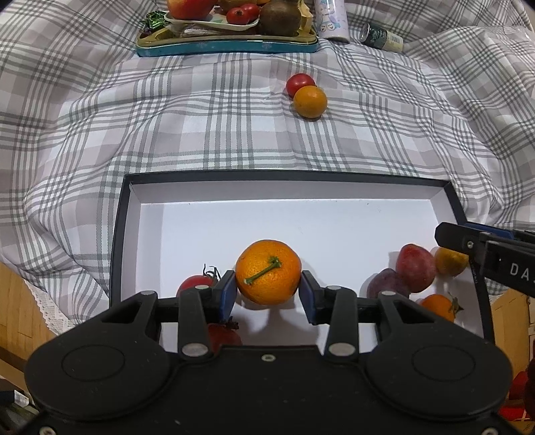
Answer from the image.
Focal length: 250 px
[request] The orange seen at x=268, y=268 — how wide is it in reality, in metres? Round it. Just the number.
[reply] 0.04
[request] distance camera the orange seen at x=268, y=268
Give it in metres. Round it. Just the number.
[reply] 0.14
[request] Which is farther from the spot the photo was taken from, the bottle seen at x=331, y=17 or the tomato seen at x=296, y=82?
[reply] bottle
